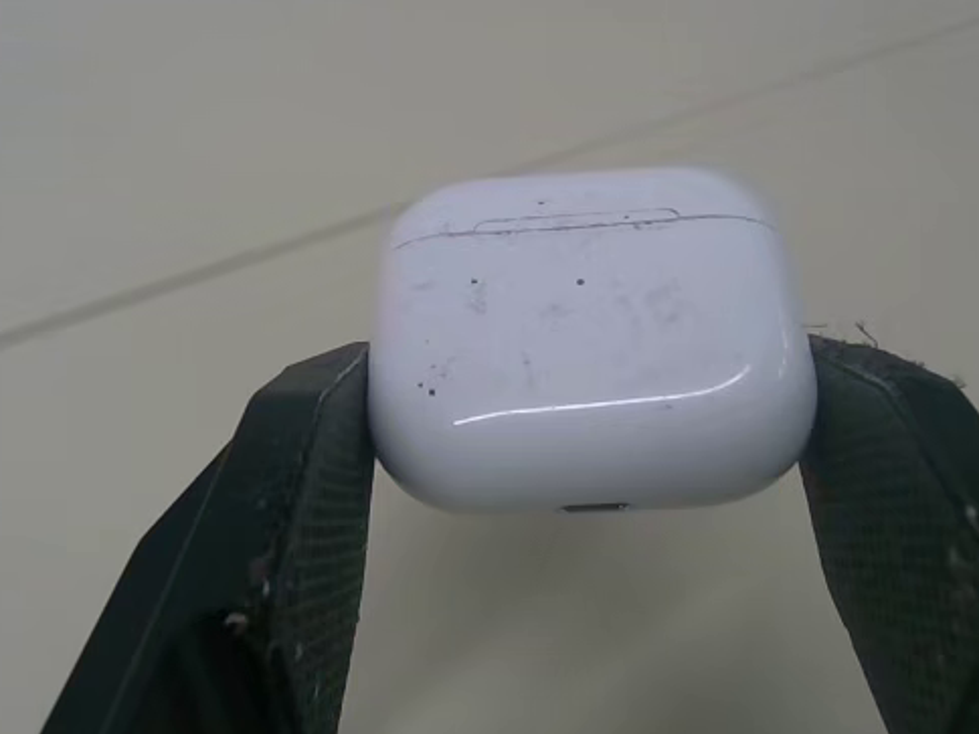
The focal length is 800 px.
* **width across the white rounded plastic earbud case:** 0.048 metres
* **estimated depth of the white rounded plastic earbud case:** 0.085 metres
